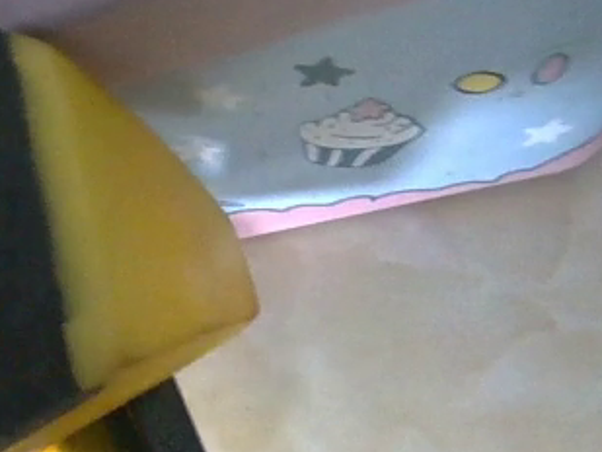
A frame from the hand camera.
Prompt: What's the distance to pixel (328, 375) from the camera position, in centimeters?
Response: 13.3 cm from the camera.

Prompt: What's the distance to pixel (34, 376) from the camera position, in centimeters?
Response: 6.5 cm from the camera.

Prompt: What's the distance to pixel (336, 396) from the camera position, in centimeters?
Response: 13.1 cm from the camera.

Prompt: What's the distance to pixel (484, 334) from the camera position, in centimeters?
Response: 12.7 cm from the camera.

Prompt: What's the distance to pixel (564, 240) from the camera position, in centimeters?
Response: 12.7 cm from the camera.

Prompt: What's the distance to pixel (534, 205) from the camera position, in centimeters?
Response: 13.1 cm from the camera.

